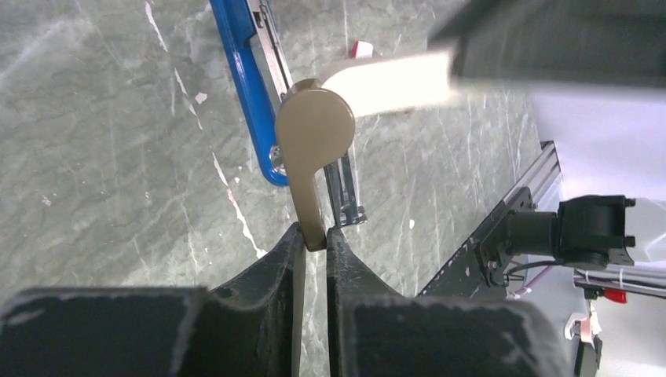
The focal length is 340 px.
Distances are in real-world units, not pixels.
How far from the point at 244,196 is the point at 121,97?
0.10 metres

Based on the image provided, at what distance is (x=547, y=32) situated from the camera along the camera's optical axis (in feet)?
0.33

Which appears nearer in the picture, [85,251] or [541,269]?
[85,251]

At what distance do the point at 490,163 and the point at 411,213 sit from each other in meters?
0.20

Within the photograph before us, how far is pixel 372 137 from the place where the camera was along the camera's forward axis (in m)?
0.34

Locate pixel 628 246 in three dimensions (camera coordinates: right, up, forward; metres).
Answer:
(0.327, -0.061, 0.370)

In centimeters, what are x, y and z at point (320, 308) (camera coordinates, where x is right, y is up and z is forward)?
(-0.9, -9.8, 28.2)

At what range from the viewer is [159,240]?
0.21 m

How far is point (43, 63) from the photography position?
0.574ft

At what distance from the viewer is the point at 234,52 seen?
9.32 inches

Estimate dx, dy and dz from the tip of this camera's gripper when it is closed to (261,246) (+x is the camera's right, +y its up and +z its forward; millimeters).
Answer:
(-46, -24, 101)

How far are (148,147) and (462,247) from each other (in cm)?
37.2

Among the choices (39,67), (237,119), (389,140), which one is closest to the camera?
(39,67)

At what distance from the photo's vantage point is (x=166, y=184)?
210 millimetres

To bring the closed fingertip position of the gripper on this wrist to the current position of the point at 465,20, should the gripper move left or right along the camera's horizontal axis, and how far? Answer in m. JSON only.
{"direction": "right", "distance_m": 0.052}

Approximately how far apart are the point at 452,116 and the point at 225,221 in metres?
0.33

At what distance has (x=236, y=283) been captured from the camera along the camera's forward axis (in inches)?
3.31

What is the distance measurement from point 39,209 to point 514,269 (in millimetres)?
545

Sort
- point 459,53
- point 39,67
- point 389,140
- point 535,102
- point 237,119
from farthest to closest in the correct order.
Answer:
point 535,102
point 389,140
point 237,119
point 39,67
point 459,53

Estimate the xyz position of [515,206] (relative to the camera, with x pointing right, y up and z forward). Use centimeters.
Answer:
(28.6, -2.4, 52.6)

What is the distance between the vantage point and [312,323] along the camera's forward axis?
277mm

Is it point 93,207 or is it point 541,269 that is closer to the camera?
point 93,207

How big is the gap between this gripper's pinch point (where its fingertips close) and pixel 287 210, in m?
0.12

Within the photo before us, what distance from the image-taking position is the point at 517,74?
0.341ft

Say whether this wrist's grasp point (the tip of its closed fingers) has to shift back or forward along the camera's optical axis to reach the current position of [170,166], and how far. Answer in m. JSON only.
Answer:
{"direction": "forward", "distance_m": 0.063}

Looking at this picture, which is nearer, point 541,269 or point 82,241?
point 82,241

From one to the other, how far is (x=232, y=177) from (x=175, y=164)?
0.04m
